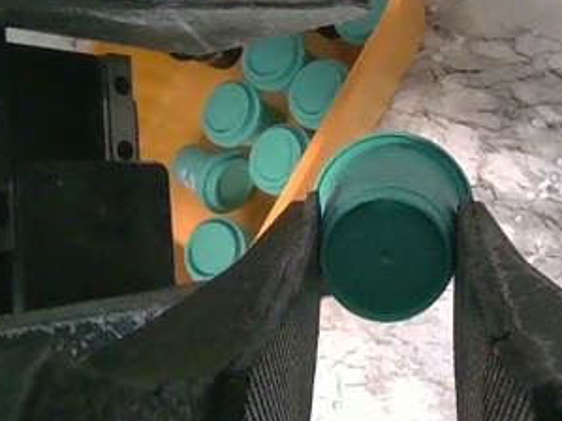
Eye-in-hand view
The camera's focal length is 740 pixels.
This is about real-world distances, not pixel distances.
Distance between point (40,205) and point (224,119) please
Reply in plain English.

Taking depth into account, point (40,205) and point (224,119) are 201 millimeters apart.

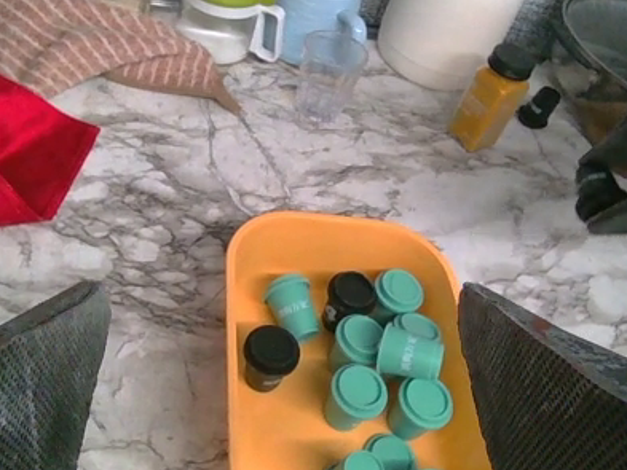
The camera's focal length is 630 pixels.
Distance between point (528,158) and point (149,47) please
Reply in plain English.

Taking depth into account, point (528,158) and point (149,47) are 408 millimeters apart.

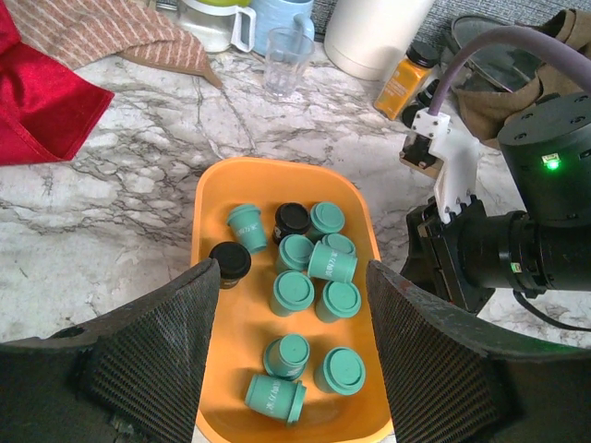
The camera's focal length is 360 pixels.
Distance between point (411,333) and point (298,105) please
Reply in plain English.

Taking depth into account, point (411,333) and point (298,105) are 466 millimeters apart.

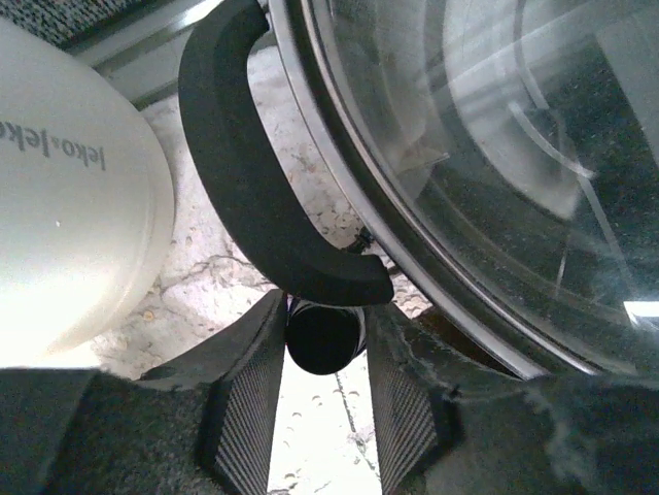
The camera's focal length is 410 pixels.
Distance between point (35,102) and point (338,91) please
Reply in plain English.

Taking depth into account, point (35,102) and point (338,91) are 88 millimeters apart.

